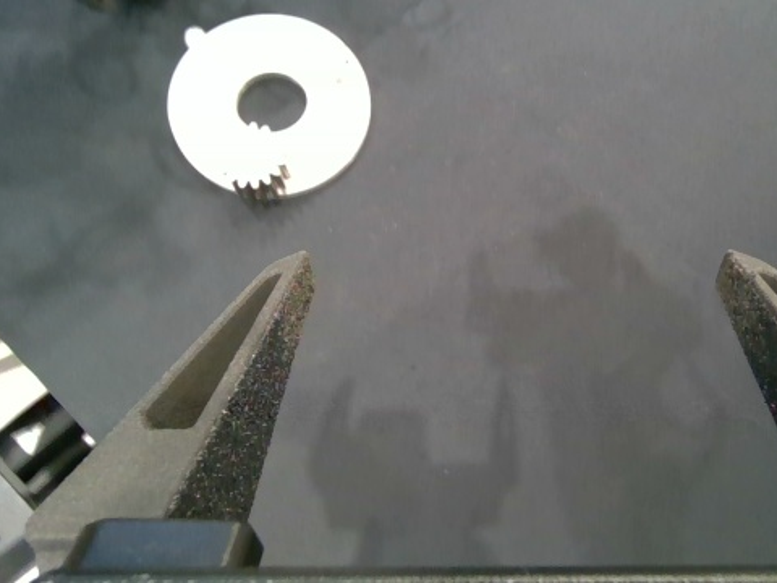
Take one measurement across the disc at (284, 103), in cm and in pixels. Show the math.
Physical span: about 13.7 cm
Opposite edges: (171, 127), (367, 86)
Apparent span = sqrt((367 - 171)^2 + (127 - 86)^2) = 200 px
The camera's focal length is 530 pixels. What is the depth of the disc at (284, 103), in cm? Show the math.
Depth = focal length * physical span / apparent span = 530 * 13.7 / 200 = 36.3 cm
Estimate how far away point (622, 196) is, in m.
0.395
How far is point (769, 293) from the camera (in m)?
0.106
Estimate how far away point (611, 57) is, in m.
0.418
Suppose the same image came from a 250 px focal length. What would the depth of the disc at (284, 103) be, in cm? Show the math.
Depth = focal length * physical span / apparent span = 250 * 13.7 / 200 = 17.1 cm
